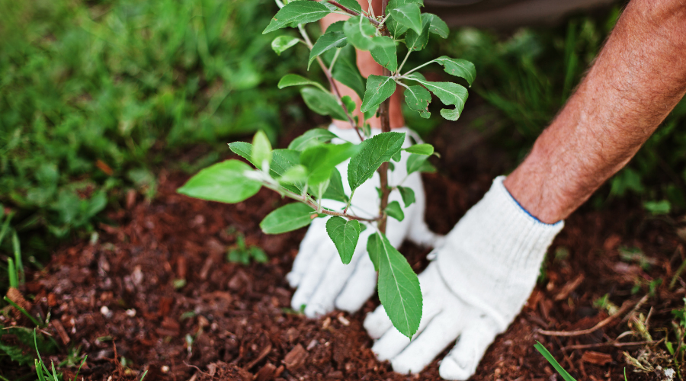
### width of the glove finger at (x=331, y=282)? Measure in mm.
approx. 25 mm

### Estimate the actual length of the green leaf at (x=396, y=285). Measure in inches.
approx. 3.4 in

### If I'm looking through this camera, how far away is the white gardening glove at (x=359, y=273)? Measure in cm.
approx. 53.7 cm

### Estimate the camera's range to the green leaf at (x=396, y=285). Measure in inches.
approx. 15.4 in

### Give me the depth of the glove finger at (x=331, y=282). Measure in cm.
approx. 53.7 cm

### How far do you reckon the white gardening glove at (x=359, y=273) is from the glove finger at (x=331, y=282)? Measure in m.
approx. 0.032 m

